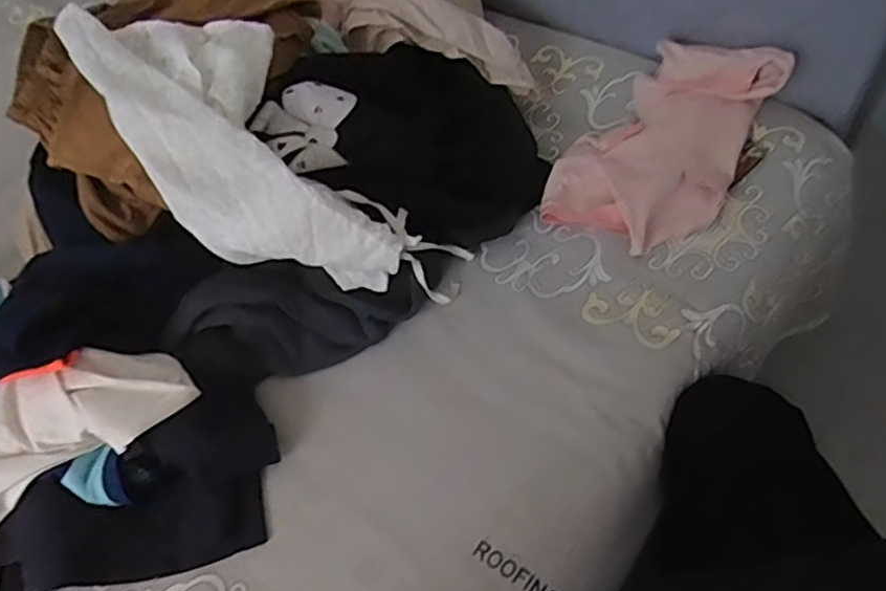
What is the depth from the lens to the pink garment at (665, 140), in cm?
76.6
